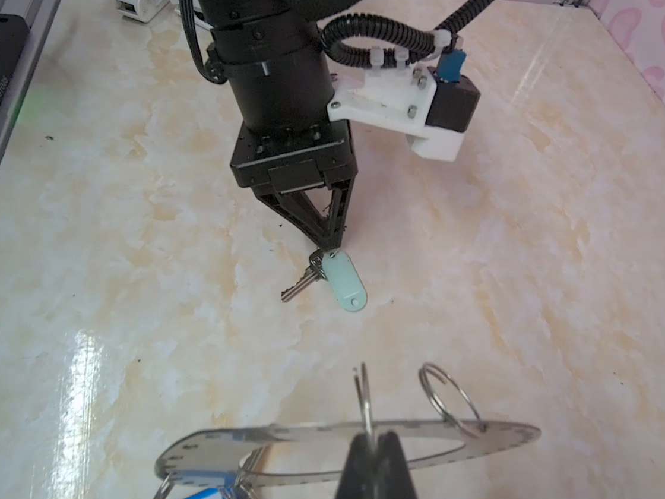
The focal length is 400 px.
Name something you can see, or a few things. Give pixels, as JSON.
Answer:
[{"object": "key ring", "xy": [449, 398]}]

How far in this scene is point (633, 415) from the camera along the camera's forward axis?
0.277 m

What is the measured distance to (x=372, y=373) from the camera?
274mm

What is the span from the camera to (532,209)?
1.187ft

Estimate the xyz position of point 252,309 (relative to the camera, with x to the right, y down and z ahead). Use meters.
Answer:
(-0.053, 0.038, 0.287)

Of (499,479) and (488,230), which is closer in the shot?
(499,479)

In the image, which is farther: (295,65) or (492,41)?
(492,41)

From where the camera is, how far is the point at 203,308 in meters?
0.285

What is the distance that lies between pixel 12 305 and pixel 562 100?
550 mm

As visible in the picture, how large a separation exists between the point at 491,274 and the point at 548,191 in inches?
4.87

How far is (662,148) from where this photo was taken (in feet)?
1.410

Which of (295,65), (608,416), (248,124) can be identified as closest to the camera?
(295,65)

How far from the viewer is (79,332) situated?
270 mm

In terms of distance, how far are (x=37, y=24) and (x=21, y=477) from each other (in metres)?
0.373

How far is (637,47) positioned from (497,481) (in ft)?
2.031

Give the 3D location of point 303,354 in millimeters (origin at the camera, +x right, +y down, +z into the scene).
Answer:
(-18, 65, 276)

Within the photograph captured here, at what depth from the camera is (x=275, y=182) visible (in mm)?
230

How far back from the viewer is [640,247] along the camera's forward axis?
0.354 metres
